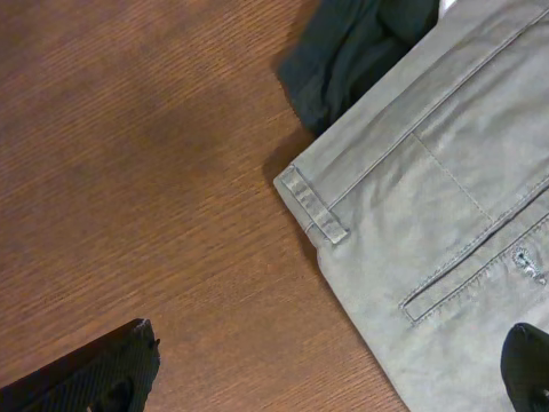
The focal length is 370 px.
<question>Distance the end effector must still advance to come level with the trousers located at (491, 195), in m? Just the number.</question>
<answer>0.115</answer>
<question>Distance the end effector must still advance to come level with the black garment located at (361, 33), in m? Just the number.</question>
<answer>0.174</answer>
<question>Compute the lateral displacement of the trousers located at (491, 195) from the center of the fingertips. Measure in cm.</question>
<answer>right by 8.8</answer>
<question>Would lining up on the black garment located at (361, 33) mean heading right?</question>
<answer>yes</answer>
